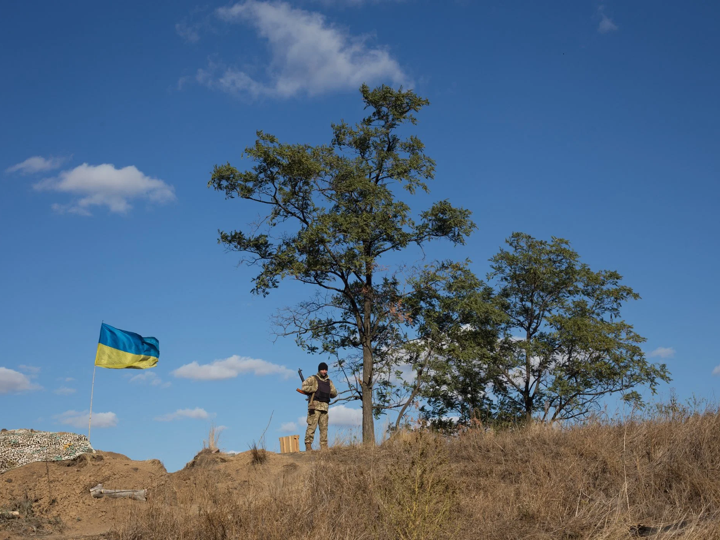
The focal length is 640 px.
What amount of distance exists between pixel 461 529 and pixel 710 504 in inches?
158

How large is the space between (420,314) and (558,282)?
953 cm

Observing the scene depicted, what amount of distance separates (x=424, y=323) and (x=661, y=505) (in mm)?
13200

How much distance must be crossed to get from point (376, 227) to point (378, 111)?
525 centimetres

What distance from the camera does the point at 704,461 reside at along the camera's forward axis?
37.7 feet

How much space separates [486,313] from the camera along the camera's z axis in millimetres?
23900

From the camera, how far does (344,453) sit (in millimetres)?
14883

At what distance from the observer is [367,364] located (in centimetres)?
2245

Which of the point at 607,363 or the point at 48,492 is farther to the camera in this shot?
the point at 607,363

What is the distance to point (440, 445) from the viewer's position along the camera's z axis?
883 cm

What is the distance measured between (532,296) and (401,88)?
38.3 ft

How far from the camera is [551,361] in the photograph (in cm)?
2827

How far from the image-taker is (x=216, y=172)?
21.8 metres

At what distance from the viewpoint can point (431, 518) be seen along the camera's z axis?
24.9ft

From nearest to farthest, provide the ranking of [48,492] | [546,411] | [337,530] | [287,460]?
[337,530], [48,492], [287,460], [546,411]

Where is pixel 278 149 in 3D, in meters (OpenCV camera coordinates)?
(-2.68, -3.99, 21.17)

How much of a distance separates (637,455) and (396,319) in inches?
463

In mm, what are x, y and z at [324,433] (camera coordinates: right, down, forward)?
(-997, 4555, 17861)

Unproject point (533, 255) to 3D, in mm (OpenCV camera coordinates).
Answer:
(8034, -689, 29491)

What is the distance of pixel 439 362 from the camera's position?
22461mm

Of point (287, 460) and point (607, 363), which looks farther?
point (607, 363)

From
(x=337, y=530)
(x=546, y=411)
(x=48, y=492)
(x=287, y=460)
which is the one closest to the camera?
(x=337, y=530)

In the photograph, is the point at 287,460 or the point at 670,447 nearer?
the point at 670,447
